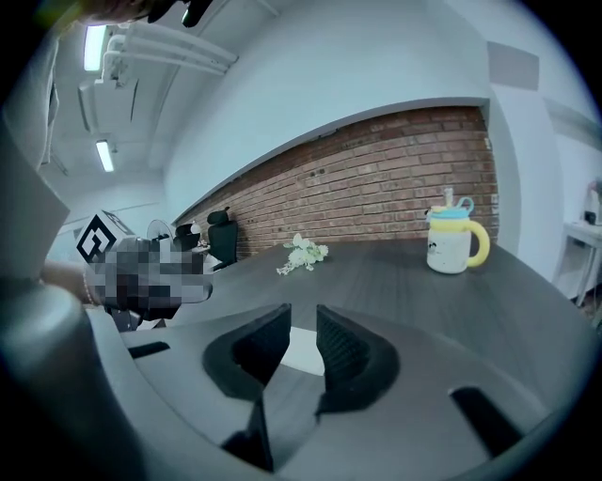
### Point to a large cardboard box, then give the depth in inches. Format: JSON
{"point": null, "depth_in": null}

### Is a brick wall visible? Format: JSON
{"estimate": true}

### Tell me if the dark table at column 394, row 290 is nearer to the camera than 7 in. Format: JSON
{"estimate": false}

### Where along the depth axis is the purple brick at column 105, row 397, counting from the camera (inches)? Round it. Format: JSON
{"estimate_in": null}

